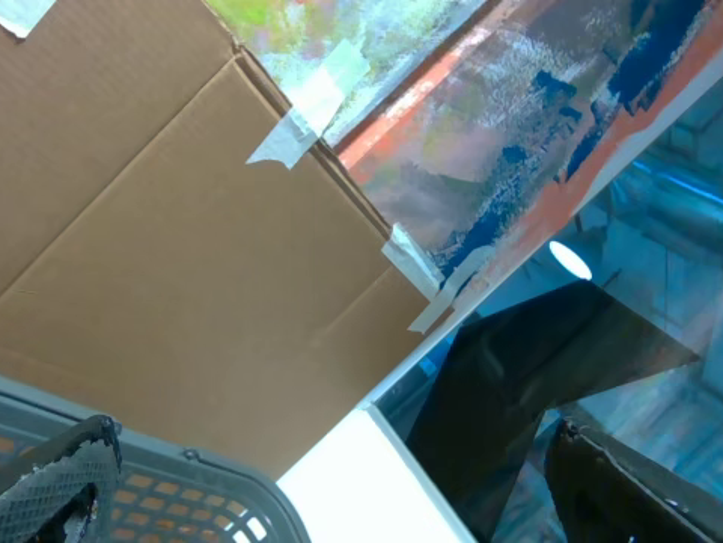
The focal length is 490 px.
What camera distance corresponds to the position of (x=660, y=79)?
0.81 m

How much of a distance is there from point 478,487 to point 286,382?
14.63 inches

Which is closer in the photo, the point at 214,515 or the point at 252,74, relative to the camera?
the point at 252,74

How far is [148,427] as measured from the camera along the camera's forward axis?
0.64 m

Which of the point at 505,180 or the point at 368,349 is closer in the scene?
the point at 505,180

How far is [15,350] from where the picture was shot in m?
0.47

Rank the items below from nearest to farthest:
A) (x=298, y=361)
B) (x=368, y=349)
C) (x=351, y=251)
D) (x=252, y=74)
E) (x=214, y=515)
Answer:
(x=252, y=74), (x=214, y=515), (x=351, y=251), (x=298, y=361), (x=368, y=349)

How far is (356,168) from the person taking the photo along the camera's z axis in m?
0.59

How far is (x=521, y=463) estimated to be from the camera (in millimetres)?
843

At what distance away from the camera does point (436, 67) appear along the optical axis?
56.8 centimetres

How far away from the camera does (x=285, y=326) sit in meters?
0.67

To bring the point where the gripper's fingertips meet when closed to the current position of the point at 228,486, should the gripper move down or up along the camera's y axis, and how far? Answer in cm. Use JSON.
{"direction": "down", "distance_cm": 21.0}

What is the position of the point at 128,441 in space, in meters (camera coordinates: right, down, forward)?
(-0.215, 0.157, 0.437)

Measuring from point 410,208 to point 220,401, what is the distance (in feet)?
1.25

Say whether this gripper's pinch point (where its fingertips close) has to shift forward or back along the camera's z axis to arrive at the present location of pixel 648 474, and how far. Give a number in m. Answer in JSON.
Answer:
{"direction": "back", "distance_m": 0.022}

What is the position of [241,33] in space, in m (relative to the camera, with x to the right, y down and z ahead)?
(-0.107, -0.212, 0.429)

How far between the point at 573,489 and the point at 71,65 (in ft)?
1.42

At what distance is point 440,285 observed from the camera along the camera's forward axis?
2.664ft

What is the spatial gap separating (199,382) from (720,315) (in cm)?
283.9

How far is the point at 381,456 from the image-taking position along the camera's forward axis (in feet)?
2.82

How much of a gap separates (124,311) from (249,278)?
145mm

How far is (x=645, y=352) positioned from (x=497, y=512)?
347 millimetres

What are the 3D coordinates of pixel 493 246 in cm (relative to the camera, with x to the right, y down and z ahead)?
(21.7, -4.1, 83.1)

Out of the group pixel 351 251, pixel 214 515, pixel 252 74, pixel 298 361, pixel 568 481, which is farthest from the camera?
pixel 298 361

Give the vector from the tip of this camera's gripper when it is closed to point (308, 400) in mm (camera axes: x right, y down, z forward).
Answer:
(-82, 178, 706)

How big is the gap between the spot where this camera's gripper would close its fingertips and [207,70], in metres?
0.42
